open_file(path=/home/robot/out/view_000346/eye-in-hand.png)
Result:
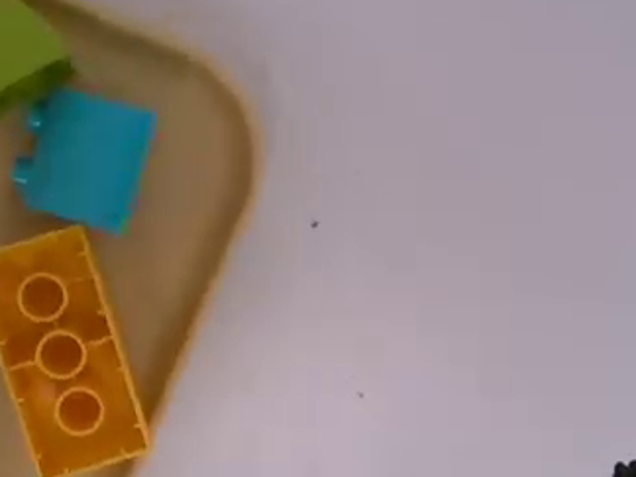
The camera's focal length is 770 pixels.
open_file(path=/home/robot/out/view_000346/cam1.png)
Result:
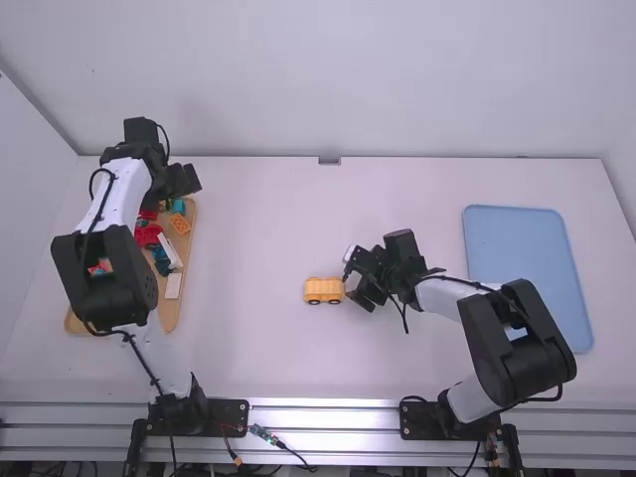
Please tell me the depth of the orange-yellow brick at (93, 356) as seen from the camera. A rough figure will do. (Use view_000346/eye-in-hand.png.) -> 21 cm
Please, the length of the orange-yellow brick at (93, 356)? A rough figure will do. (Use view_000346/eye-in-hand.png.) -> 7 cm
